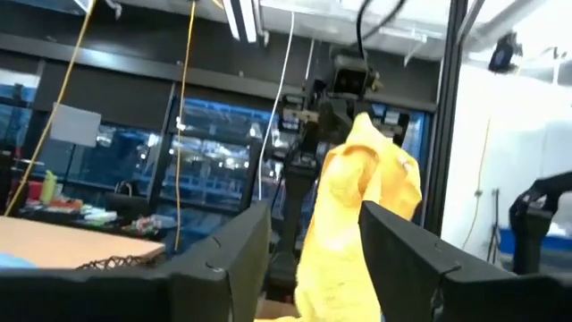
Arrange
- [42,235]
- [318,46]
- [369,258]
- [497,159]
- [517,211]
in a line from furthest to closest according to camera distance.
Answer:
[318,46] > [497,159] > [42,235] > [517,211] > [369,258]

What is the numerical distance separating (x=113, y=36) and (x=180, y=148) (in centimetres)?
157.1

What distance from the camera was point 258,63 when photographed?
11.465ft

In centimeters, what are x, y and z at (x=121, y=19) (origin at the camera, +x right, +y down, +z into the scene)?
(-203.4, -175.9, 347.7)

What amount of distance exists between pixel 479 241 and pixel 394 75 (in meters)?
1.989

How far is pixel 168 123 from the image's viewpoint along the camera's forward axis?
3474mm

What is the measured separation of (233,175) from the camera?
350.5cm

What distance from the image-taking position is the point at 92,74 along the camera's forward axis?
3.467 metres

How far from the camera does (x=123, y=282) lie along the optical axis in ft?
0.116

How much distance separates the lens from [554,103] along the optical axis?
9.651 ft

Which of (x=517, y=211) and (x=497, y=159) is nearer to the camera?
(x=517, y=211)

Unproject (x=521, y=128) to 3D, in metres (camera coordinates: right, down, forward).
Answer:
(2.395, -0.368, 2.943)

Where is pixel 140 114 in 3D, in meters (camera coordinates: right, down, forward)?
(-1.787, -0.606, 3.479)

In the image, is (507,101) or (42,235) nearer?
(42,235)

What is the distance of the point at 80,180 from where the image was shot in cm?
334.3

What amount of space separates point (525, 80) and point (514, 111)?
13.37 inches

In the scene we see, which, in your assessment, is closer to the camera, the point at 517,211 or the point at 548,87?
the point at 517,211

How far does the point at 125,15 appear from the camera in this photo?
11.434ft

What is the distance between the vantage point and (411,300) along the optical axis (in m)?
0.072

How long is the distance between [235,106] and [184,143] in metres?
0.756

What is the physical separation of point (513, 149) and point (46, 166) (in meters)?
5.090

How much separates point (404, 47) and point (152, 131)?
122.52 inches

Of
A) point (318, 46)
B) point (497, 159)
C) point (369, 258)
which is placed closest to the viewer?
point (369, 258)
